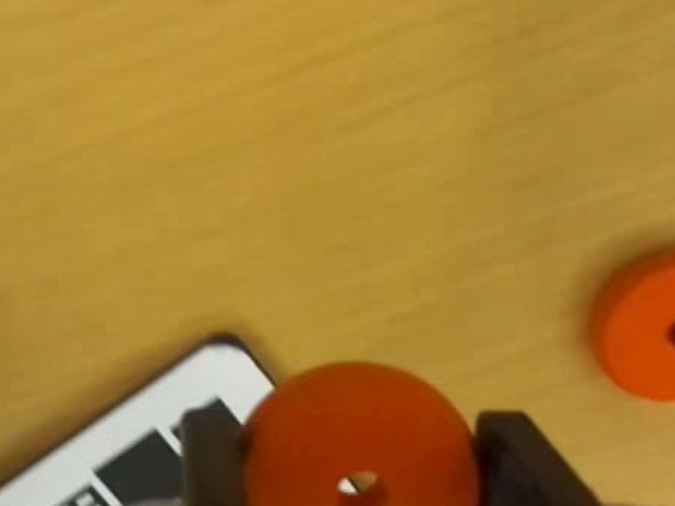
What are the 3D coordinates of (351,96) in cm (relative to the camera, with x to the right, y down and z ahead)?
(0.2, -3.5, 25.3)

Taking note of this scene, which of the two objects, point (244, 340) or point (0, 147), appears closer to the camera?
point (0, 147)

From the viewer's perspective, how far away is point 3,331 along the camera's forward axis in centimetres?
26.4

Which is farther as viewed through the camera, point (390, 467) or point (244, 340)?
point (244, 340)

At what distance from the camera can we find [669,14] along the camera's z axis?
25.4 cm

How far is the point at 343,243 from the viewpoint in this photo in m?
0.265

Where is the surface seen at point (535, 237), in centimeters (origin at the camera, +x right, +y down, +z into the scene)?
(4.5, -0.3, 26.8)

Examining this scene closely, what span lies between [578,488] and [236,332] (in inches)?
5.40

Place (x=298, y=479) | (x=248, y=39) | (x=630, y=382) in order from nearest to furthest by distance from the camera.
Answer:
(x=298, y=479) < (x=248, y=39) < (x=630, y=382)

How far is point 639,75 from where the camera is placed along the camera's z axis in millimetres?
258

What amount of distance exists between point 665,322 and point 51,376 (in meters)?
0.146

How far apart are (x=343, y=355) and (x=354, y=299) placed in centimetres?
1.5

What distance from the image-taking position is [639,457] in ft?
0.952

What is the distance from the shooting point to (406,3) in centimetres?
24.8

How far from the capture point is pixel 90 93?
0.248 m

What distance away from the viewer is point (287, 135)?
25.5cm

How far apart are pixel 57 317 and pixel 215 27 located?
8.0 cm

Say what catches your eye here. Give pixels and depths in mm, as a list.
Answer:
- orange circle (320, 424): 166 mm
